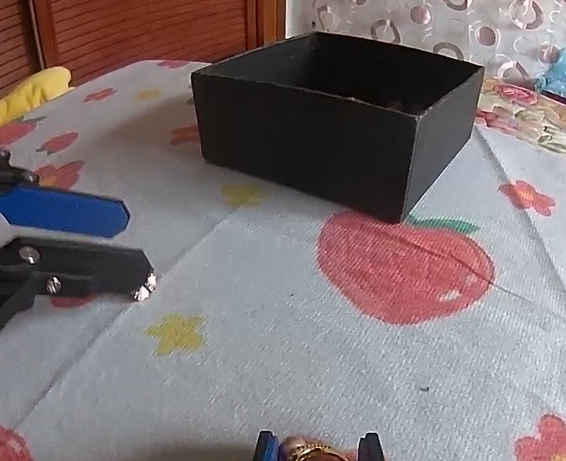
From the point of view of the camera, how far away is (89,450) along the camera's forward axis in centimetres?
12.2

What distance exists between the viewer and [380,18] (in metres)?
2.009

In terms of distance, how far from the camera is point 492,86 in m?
1.216

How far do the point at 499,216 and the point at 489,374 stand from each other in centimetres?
10.6

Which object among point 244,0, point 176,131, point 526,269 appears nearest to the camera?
point 526,269

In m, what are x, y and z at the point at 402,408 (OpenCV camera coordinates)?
(0.039, 0.056, 0.131)

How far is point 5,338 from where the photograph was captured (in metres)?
0.162

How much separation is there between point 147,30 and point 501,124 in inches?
36.30

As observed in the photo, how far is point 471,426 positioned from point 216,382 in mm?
87

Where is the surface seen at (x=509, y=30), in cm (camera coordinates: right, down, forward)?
(96.6, -96.7, 168.0)

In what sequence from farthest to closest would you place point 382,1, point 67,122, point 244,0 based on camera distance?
point 382,1, point 244,0, point 67,122

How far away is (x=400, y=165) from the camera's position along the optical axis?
0.189 meters

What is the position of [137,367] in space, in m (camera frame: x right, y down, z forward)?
(-0.053, 0.047, 0.148)

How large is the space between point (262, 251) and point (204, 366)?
0.208 ft

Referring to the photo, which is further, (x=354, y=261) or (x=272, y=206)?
(x=272, y=206)

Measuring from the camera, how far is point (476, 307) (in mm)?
165

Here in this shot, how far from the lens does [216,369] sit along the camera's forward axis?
14.7 cm

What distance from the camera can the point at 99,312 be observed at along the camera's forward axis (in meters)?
0.171

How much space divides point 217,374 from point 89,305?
7.0 cm

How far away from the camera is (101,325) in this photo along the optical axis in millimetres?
165

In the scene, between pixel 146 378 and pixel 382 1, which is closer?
pixel 146 378

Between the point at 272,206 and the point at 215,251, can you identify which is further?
the point at 272,206

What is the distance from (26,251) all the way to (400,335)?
0.432 feet
